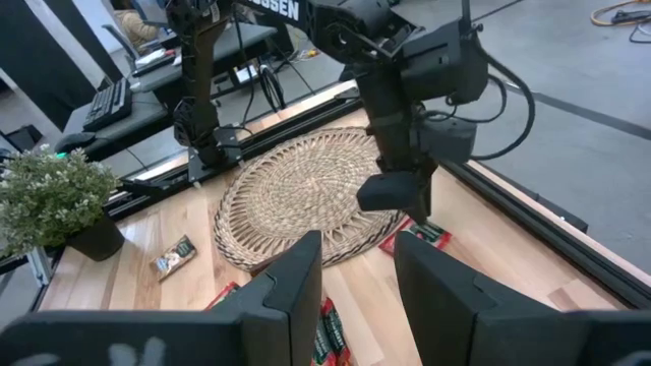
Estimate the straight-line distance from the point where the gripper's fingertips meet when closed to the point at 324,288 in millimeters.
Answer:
340

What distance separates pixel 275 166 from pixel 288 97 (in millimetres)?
2564

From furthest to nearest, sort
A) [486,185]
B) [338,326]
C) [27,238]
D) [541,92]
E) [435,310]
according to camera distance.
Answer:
[541,92]
[27,238]
[486,185]
[338,326]
[435,310]

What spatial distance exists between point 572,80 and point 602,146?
0.71m

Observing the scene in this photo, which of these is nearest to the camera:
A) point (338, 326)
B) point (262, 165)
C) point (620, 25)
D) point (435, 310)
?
point (435, 310)

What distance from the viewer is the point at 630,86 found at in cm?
185.2

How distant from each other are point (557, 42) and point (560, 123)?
1.12 meters

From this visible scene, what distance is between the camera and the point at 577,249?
35.6cm

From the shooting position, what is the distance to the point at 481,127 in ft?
6.45

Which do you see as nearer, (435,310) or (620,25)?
(435,310)

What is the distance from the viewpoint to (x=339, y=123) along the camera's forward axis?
745 mm

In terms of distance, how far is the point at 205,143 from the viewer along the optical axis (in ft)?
2.28

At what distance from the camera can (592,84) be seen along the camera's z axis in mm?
1969

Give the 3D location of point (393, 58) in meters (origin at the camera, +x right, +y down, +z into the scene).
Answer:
(0.064, -0.123, 0.319)

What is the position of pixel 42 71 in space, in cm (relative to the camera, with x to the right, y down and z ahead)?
(-309.6, -124.3, 356.0)

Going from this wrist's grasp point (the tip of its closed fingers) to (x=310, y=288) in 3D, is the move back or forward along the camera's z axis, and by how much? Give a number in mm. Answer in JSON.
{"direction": "back", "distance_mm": 30}

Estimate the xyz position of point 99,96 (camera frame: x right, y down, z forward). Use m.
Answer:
(-0.871, -0.344, 1.253)

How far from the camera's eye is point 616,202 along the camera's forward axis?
1341 mm

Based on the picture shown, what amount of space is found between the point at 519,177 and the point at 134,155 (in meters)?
1.64

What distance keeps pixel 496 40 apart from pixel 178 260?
3.18m

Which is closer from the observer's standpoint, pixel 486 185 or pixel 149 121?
pixel 486 185

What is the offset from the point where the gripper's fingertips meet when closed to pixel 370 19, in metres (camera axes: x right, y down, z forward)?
(0.032, -0.179, 0.208)

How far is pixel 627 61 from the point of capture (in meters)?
2.04

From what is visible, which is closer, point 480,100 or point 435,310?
point 435,310

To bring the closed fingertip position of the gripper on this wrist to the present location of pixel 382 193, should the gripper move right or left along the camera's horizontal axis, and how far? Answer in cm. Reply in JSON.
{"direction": "right", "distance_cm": 4.7}

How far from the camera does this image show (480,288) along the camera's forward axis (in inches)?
2.63

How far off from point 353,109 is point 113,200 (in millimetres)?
573
